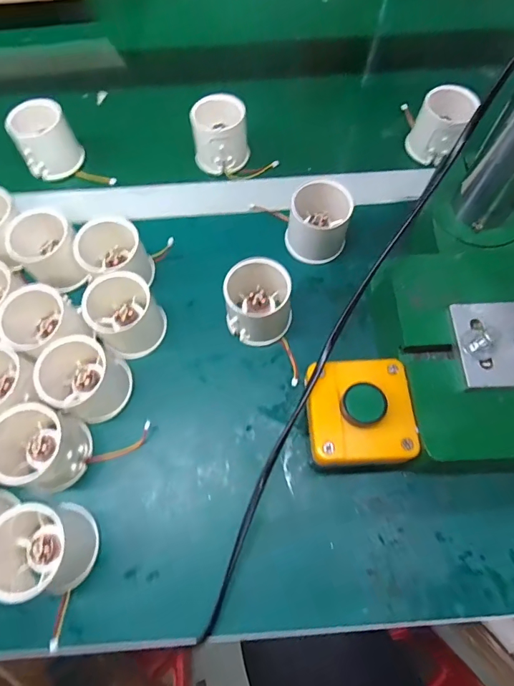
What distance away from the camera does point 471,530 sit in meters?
0.298

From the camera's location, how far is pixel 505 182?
297mm

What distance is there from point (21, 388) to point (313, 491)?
0.747 feet

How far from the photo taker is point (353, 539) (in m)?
0.298

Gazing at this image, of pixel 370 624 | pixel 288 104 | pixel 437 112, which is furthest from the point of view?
pixel 288 104

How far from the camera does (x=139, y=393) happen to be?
1.115ft

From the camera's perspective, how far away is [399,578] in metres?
0.288

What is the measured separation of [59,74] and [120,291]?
1.653 ft

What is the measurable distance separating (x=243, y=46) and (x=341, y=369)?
671mm

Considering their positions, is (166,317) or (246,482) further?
(166,317)

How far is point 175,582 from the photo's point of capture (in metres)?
0.290

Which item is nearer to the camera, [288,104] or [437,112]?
[437,112]

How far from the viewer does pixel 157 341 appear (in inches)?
13.95

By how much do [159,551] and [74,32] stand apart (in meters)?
0.708

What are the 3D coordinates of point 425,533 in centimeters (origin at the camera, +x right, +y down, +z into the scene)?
(12.2, 13.7, 29.9)

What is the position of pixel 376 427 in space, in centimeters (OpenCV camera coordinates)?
(7.9, 5.6, 27.3)

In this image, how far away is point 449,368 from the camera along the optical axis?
29.1cm

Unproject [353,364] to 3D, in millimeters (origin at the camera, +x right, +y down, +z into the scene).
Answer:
(68, 15, 293)

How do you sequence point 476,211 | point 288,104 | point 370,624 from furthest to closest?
point 288,104 → point 476,211 → point 370,624

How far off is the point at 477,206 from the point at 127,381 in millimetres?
309

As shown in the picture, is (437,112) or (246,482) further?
(437,112)

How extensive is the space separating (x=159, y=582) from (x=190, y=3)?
76.1cm

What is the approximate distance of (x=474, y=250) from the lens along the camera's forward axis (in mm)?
325
